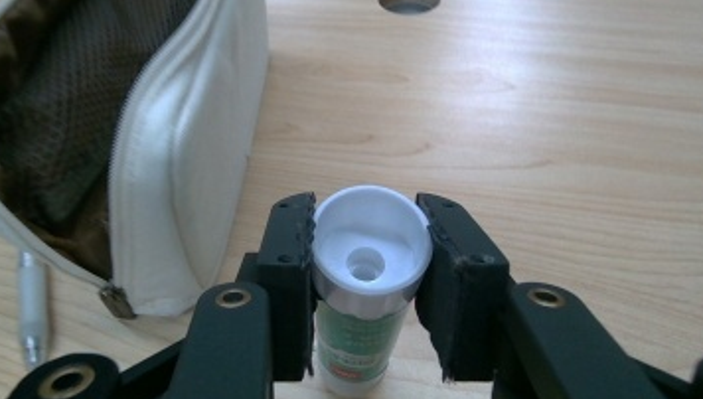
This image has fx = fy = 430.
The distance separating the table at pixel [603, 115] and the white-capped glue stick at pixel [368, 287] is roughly 238 millimetres.
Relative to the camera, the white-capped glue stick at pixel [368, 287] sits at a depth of 84 millimetres.
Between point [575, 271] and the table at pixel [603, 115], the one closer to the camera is point [575, 271].
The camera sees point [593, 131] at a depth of 254 millimetres.
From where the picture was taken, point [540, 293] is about 74 millimetres away.
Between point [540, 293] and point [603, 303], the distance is 142 millimetres.
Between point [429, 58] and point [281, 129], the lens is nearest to point [281, 129].
